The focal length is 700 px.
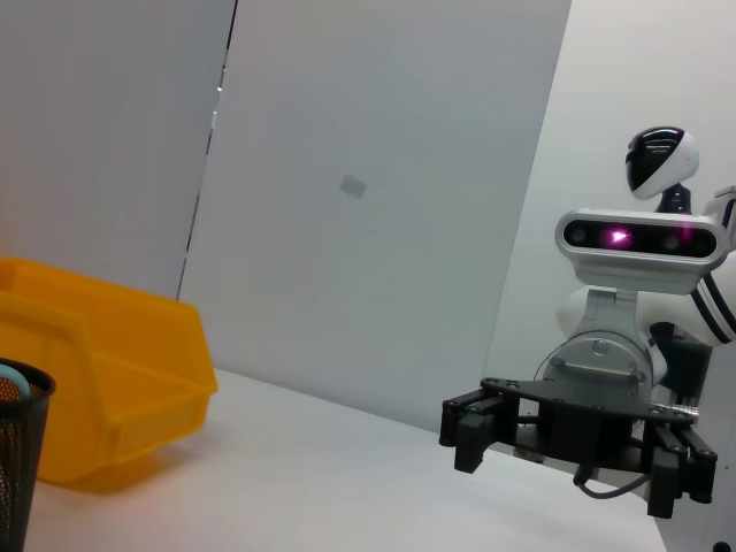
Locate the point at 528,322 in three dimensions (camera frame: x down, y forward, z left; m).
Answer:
(0.149, 2.411, -0.576)

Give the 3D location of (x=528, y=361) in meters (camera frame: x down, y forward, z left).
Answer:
(0.284, 2.418, -0.577)

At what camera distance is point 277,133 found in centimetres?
87.1

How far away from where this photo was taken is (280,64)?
0.866 meters

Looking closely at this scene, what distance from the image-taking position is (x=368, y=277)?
85.3 cm

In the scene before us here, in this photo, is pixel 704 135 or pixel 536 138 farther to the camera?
pixel 704 135

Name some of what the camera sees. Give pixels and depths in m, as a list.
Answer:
- yellow bin (93, 381): 0.451 m

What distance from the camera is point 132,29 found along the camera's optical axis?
2.320 ft

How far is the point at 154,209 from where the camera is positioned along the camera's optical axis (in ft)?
2.706

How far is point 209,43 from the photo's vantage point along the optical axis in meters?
0.850

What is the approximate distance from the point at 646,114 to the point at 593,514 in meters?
1.833

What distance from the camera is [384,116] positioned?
0.842 m

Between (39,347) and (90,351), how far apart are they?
0.038 metres

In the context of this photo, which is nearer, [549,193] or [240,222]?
[240,222]

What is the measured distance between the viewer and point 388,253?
0.847m

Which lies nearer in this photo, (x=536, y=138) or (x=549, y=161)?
(x=536, y=138)

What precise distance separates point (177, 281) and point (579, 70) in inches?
69.11

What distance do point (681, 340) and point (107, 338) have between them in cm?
168.9
